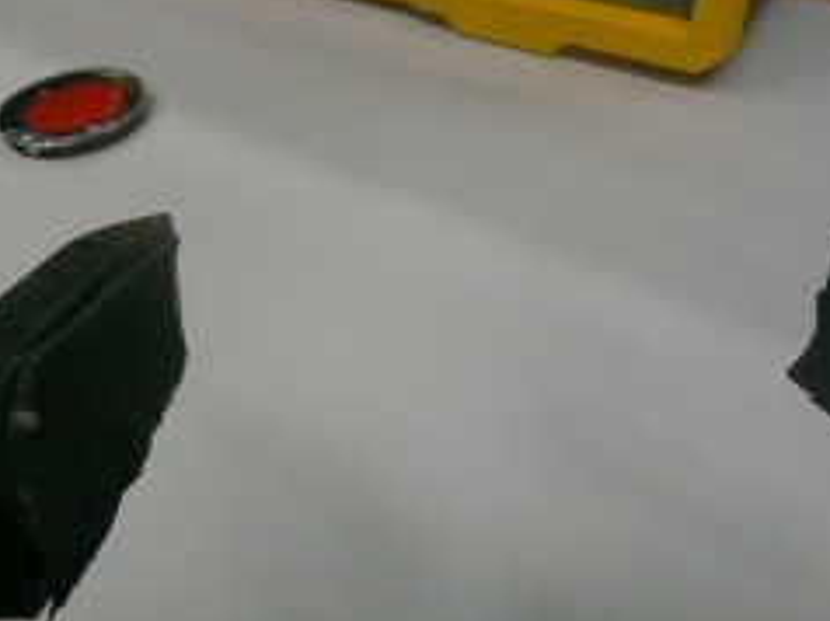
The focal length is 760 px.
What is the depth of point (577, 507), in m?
0.18
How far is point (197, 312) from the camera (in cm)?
23.5
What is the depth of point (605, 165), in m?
0.28
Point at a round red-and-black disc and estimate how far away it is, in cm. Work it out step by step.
Pixel: (81, 106)
Endpoints: (2, 131), (144, 95)
Span in pixels = √((144 − 2)² + (131 − 95)²) = 146 px
Real span ≈ 5.8 cm
Depth = focal length × real span ÷ span in pixels = 760 × 5.8 ÷ 146 = 30.2 cm
